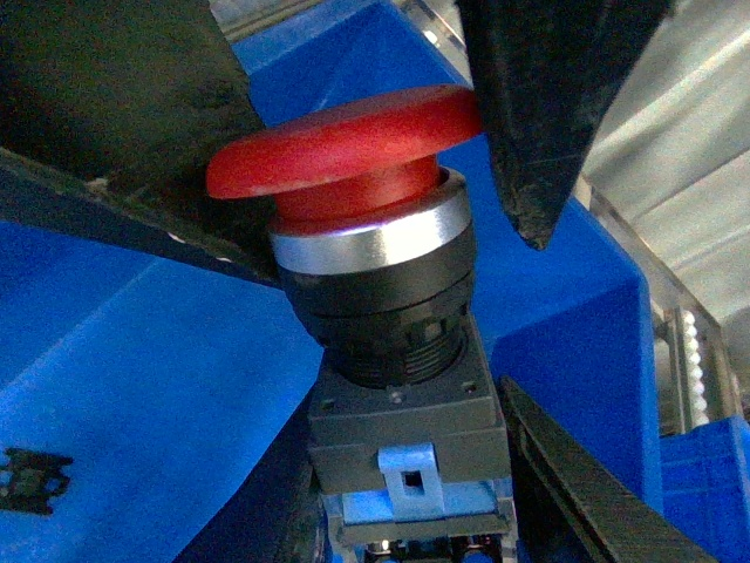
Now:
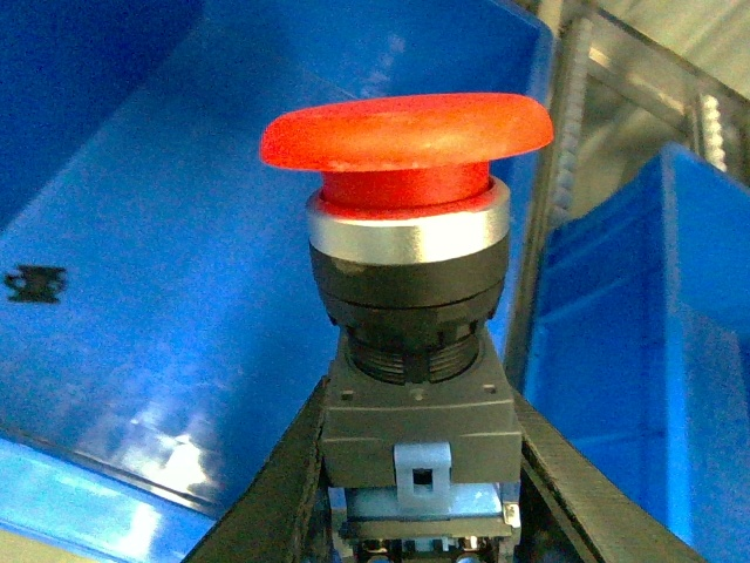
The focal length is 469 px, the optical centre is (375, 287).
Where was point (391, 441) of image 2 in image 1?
moved
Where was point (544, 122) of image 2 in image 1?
moved
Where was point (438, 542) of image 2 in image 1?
moved
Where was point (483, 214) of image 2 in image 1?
moved
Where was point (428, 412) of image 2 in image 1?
moved
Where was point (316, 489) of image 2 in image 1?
on the gripper
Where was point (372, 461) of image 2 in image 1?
moved
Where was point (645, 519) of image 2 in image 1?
on the gripper
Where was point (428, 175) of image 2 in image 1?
moved
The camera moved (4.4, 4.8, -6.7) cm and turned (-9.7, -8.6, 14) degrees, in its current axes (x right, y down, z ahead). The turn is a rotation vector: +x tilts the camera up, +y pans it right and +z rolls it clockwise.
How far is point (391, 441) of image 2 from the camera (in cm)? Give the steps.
In image 1: it moved, so can't triangulate
Estimated depth: about 7.1 cm
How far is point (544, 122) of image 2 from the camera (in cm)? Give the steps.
In image 1: it moved, so can't triangulate
Estimated depth: about 6.8 cm
